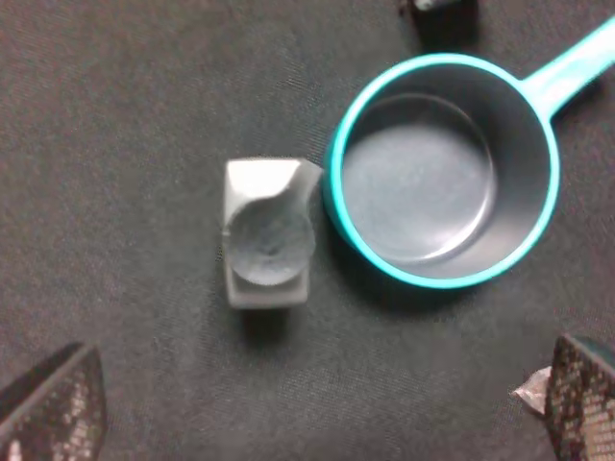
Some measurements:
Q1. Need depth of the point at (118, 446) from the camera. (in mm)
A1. ~326 mm

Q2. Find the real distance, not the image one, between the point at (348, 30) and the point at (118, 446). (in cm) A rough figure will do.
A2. ~27 cm

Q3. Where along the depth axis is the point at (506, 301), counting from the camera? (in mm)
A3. ~349 mm

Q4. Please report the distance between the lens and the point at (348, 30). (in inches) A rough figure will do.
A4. ~13 in

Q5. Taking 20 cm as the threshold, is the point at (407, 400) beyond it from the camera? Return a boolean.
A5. true

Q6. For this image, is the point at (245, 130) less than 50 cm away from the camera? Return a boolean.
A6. true

